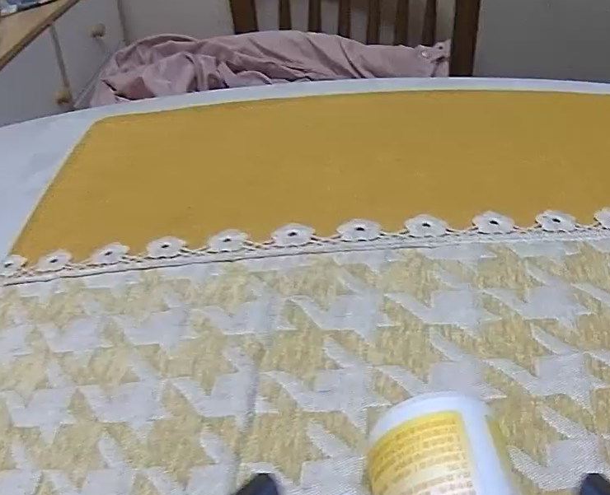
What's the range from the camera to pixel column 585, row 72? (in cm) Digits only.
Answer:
112.4
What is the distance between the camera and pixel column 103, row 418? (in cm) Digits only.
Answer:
24.8
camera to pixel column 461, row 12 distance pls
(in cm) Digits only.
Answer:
86.5
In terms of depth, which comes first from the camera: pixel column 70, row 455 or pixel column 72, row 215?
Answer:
pixel column 70, row 455
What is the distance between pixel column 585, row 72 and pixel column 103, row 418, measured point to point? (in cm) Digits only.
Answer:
116.8
